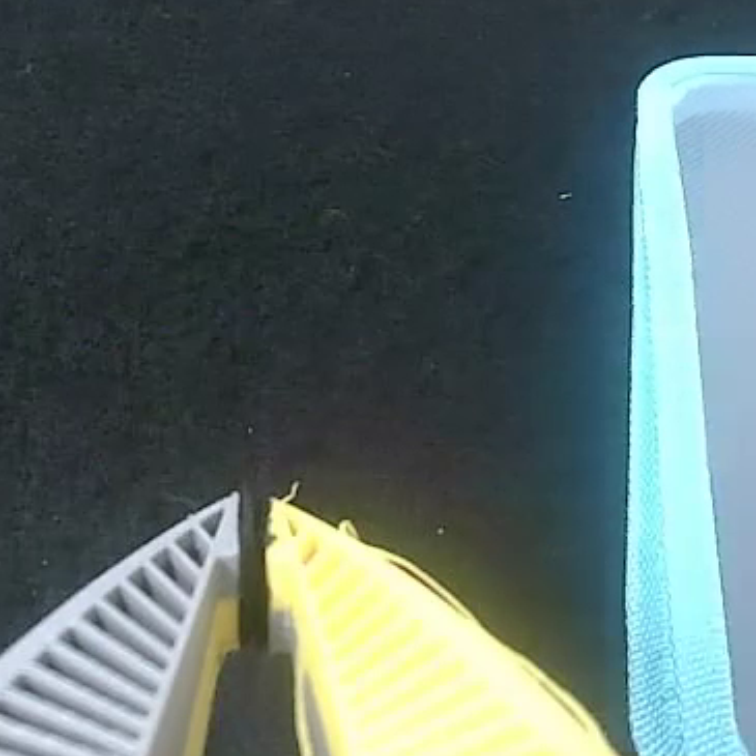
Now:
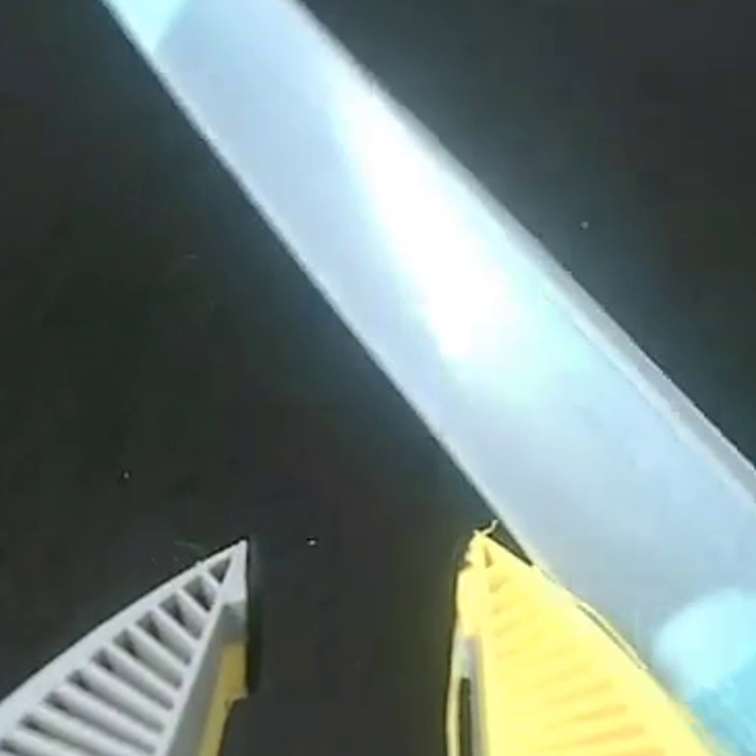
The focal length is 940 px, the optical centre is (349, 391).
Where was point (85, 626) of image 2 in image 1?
hidden
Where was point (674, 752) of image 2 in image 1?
on the gripper
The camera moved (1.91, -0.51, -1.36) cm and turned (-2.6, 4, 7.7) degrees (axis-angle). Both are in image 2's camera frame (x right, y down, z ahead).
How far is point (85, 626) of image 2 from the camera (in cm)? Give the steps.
Same point in image 1: hidden, so can't triangulate
Estimated depth ≈ 21.6 cm
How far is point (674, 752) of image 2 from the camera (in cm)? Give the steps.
Same point in image 1: it moves with the camera, so can't triangulate
Estimated depth ≈ 8.5 cm
